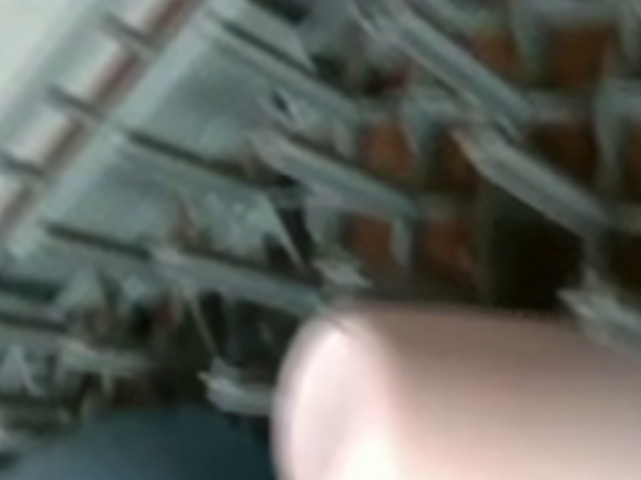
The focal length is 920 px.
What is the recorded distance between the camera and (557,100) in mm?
315

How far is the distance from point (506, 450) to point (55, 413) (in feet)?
1.001

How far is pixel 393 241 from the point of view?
0.349 m

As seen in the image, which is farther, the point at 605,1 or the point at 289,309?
the point at 289,309

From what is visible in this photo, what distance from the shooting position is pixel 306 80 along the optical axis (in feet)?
1.250

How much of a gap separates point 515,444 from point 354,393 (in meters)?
0.040

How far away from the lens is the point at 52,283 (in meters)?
0.453

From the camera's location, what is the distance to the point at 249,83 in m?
0.399

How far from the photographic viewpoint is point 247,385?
10.96 inches

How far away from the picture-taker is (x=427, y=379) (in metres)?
0.209

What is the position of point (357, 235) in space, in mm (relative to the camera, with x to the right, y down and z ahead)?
(15, -1, 364)

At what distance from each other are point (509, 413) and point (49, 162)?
25.9cm

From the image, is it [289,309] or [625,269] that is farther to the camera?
[289,309]

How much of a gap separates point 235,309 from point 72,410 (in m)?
0.119

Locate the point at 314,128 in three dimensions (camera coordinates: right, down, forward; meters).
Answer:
(-0.002, -0.045, 0.383)

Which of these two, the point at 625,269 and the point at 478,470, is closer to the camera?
the point at 478,470

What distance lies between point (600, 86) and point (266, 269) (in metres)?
0.136

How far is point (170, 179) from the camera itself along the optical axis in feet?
1.385

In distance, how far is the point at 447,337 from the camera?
219 mm

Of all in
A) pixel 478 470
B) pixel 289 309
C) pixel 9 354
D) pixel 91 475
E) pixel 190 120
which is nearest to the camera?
pixel 478 470

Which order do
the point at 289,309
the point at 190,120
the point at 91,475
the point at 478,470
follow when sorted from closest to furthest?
the point at 478,470 → the point at 91,475 → the point at 289,309 → the point at 190,120

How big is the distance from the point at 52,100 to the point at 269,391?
0.164m

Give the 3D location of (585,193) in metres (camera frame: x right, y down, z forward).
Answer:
(0.087, -0.015, 0.301)
